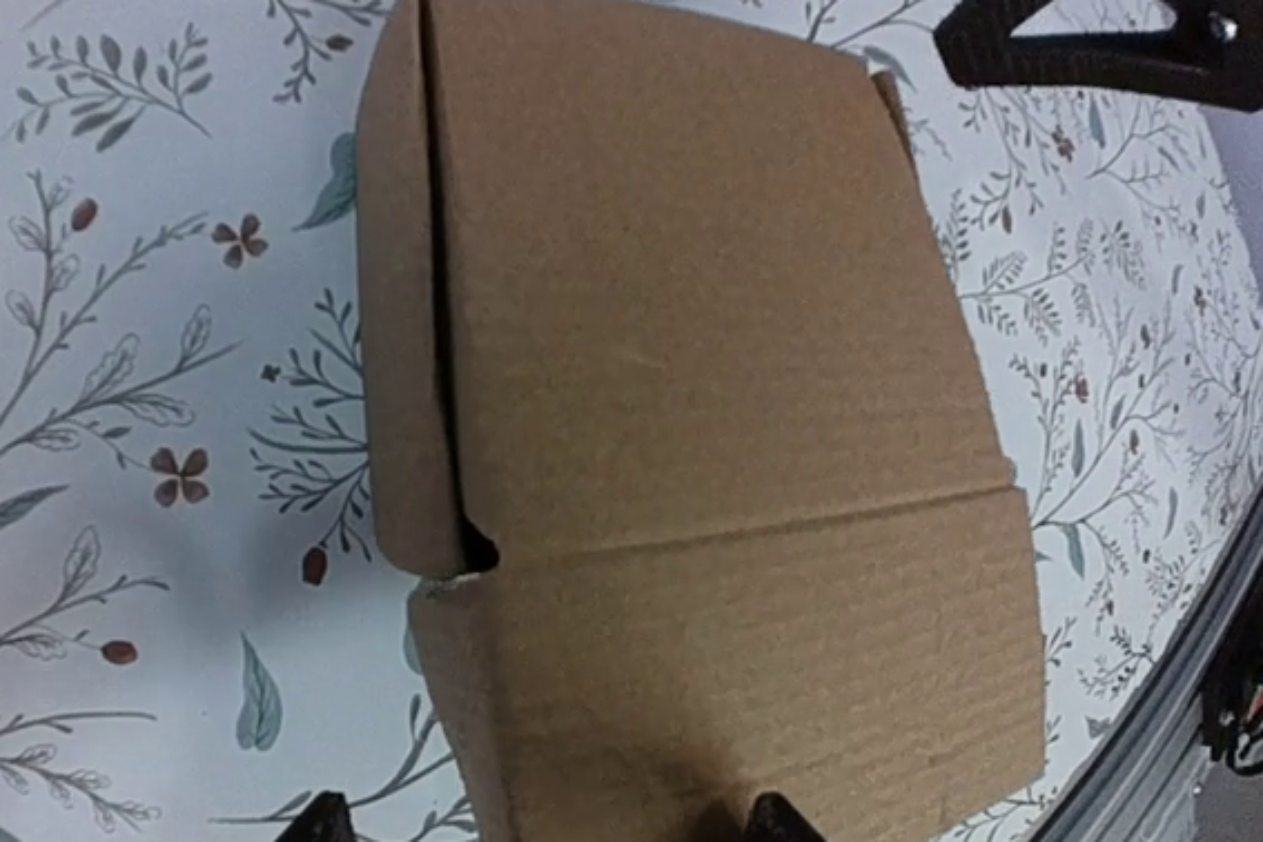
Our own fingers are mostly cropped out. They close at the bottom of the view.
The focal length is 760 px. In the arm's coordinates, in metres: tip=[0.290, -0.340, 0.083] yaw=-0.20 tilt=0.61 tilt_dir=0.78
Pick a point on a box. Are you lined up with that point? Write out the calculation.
Box: at (700, 500)
Spot straight below the gripper: (550, 837)
Gap right in the image ~ 0.020 m
Gap up in the image ~ 0.045 m
Image right, in the arm's axes = (cos(yaw), sin(yaw)) = (cos(-0.20), sin(-0.20)) = (0.980, -0.199)
Image up, in the arm's axes = (-sin(yaw), cos(yaw)) = (0.199, 0.980)
Move = gap right * image right + gap up * image up = 0.020 * (0.980, -0.199) + 0.045 * (0.199, 0.980) = (0.029, 0.040) m
Goal = tip + move = (0.290, -0.340) + (0.029, 0.040) = (0.319, -0.300) m
Length of the move = sqrt(0.029**2 + 0.040**2) = 0.049 m
Lined up (within 0.02 m)? 0.049 >= 0.02, so no
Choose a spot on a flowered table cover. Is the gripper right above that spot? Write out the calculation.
Flowered table cover: at (125, 629)
Spot straight below the gripper: (550, 837)
Gap right in the image ~ -0.068 m
Gap up in the image ~ 0.015 m
Image right, in the arm's axes = (cos(yaw), sin(yaw)) = (cos(-0.20), sin(-0.20)) = (0.980, -0.199)
Image up, in the arm's axes = (-sin(yaw), cos(yaw)) = (0.199, 0.980)
Move = gap right * image right + gap up * image up = -0.068 * (0.980, -0.199) + 0.015 * (0.199, 0.980) = (-0.064, 0.028) m
Goal = tip + move = (0.290, -0.340) + (-0.064, 0.028) = (0.226, -0.312) m
Length of the move = sqrt((-0.064)**2 + 0.028**2) = 0.070 m
Lined up (within 0.02 m)? 0.070 >= 0.02, so no
